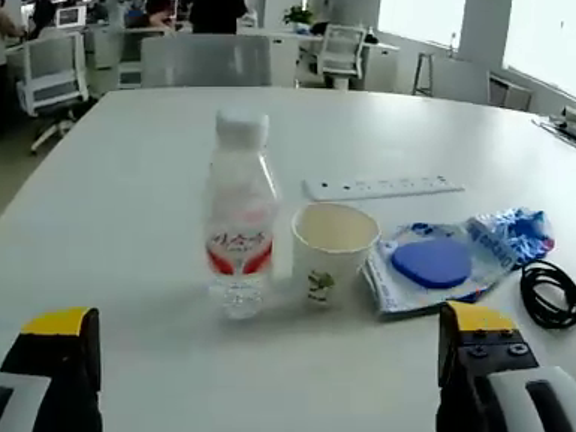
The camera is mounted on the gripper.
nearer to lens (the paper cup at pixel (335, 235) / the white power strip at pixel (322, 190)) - the paper cup
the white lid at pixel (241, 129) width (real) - 0.8 inches
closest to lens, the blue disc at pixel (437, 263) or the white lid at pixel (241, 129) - the white lid
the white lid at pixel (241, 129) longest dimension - 1.2 inches
